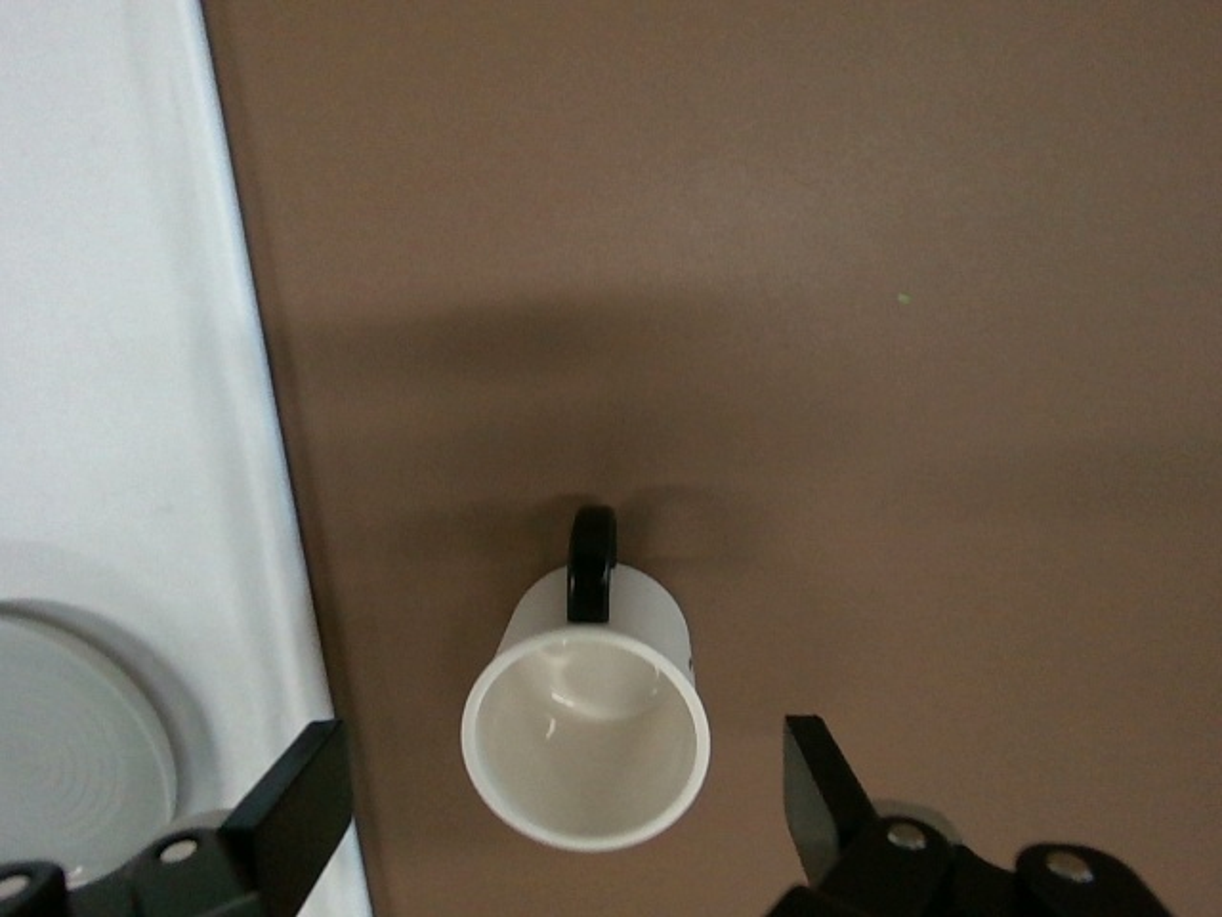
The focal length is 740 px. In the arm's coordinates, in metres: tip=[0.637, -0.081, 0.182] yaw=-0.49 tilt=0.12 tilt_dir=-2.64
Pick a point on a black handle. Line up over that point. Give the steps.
Black handle: pixel (592, 543)
Where the gripper would land: (610, 528)
Gap right in the picture ≈ -0.006 m
Gap up in the picture ≈ -0.003 m
Picture right, in the arm's axes = (cos(yaw), sin(yaw)) = (cos(-0.49), sin(-0.49)) = (0.882, -0.471)
Picture up, in the arm's axes = (-sin(yaw), cos(yaw)) = (0.471, 0.882)
Move = gap right × picture right + gap up × picture up = -0.006 × (0.882, -0.471) + (-0.003) × (0.471, 0.882) = (-0.007, 0.000) m
Goal = tip + move = (0.637, -0.081) + (-0.007, 0.000) = (0.630, -0.081) m
Distance to move = √((-0.007)² + 0.000²) = 0.007 m
Lined up already (within 0.02 m)? 0.007 < 0.02, so yes
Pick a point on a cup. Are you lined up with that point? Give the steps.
Cup: pixel (583, 717)
Where the gripper would land: (610, 528)
Gap right in the picture ≈ -0.016 m
Gap up in the picture ≈ -0.107 m
Picture right, in the arm's axes = (cos(yaw), sin(yaw)) = (cos(-0.49), sin(-0.49)) = (0.882, -0.471)
Picture up, in the arm's axes = (-sin(yaw), cos(yaw)) = (0.471, 0.882)
Move = gap right × picture right + gap up × picture up = -0.016 × (0.882, -0.471) + (-0.107) × (0.471, 0.882) = (-0.065, -0.087) m
Goal = tip + move = (0.637, -0.081) + (-0.065, -0.087) = (0.572, -0.168) m
Distance to move = √((-0.065)² + (-0.087)²) = 0.109 m
Lined up (within 0.02 m)? 0.109 ≥ 0.02, so no
